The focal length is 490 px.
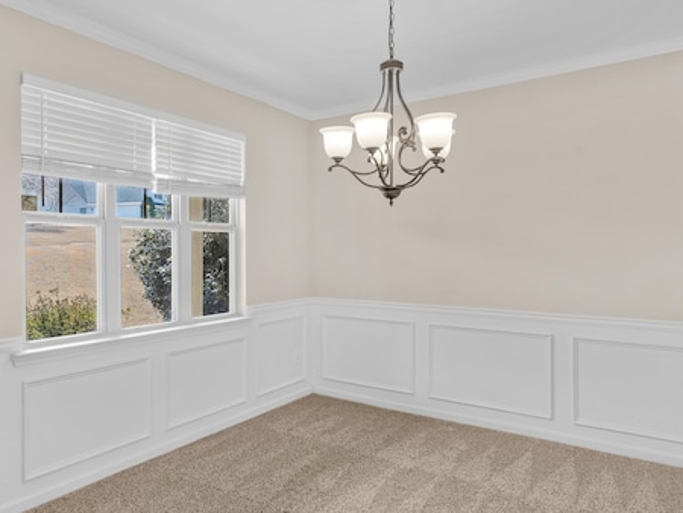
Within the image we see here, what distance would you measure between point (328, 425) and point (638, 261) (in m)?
2.58

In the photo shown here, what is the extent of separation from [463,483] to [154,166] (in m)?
2.89

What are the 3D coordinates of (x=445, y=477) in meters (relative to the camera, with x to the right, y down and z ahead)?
(0.65, 1.39, 3.08)

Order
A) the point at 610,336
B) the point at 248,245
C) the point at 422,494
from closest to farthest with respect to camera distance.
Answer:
the point at 422,494, the point at 610,336, the point at 248,245

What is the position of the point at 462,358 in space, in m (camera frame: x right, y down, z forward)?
(0.99, 0.85, 4.07)

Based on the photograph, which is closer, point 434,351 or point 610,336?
point 610,336

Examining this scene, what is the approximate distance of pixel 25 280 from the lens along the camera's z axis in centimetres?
268

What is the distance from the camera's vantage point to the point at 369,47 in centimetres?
334

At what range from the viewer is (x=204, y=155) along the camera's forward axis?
12.2 feet

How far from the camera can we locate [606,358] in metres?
3.50

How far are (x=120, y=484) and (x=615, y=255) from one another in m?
3.58

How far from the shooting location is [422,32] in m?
3.13

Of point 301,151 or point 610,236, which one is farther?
point 301,151

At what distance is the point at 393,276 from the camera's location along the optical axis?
4.45 metres

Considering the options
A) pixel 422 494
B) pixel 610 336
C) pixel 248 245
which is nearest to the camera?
pixel 422 494

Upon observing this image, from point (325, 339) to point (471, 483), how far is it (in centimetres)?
213

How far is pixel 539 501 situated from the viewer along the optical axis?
2.80 m

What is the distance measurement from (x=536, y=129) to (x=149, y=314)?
10.5 ft

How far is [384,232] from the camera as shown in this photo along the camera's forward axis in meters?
4.50

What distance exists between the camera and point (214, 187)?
150 inches

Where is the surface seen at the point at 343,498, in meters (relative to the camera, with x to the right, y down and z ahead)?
(0.01, 1.39, 2.79)

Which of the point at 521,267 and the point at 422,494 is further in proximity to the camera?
the point at 521,267

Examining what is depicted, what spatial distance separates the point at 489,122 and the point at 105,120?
284cm
